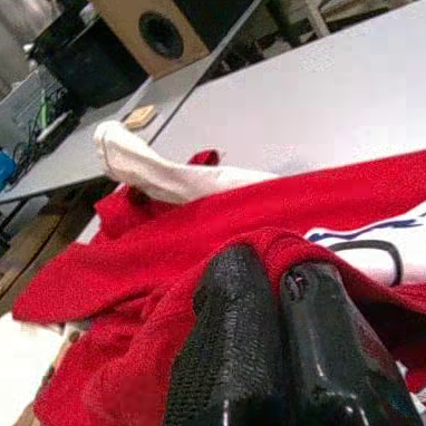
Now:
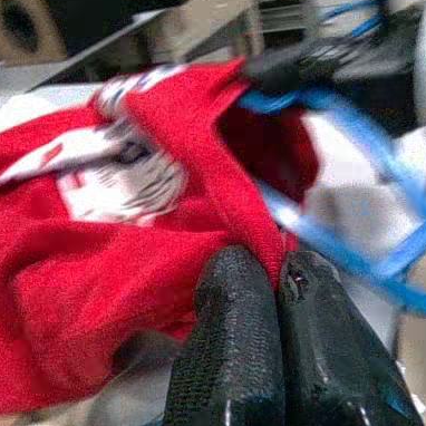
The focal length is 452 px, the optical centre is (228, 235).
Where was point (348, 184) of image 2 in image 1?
out of view
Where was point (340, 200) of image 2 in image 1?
out of view
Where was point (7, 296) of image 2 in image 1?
hidden
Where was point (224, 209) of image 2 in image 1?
moved
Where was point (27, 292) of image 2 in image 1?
hidden
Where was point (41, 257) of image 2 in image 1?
hidden
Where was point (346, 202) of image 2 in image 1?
out of view
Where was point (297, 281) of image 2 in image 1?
on the gripper
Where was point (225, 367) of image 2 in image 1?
on the gripper
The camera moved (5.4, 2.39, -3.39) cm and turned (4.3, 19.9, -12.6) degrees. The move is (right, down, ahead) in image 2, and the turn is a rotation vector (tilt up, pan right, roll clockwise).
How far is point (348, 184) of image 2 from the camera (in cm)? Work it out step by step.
Same point in image 1: out of view, so can't triangulate
Estimated depth ≈ 37.2 cm
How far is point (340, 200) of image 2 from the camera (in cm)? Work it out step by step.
Same point in image 1: out of view, so can't triangulate
Estimated depth ≈ 36.0 cm
